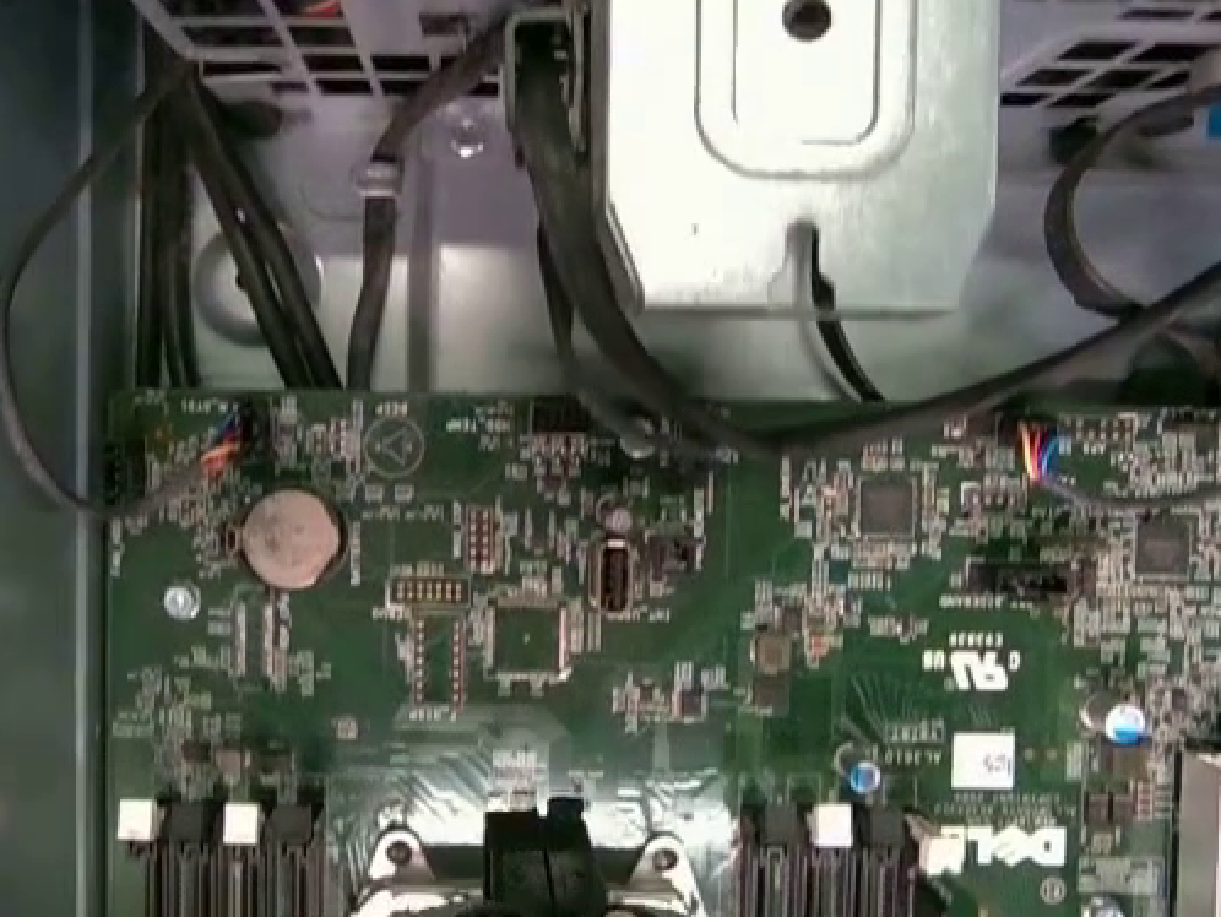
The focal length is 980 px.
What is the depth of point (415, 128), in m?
0.21
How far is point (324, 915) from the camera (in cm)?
20.4
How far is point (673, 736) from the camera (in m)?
0.20
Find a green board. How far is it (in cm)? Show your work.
Pixel: (550, 611)
Opposite edges: (109, 694), (1217, 722)
Size in pixels = √((1217 - 109)² + (722 - 694)²) = 1108 px
True size ≈ 23.3 cm
Distance = focal length × true size / size in pixels = 980 × 23.3 / 1108 = 20.6 cm
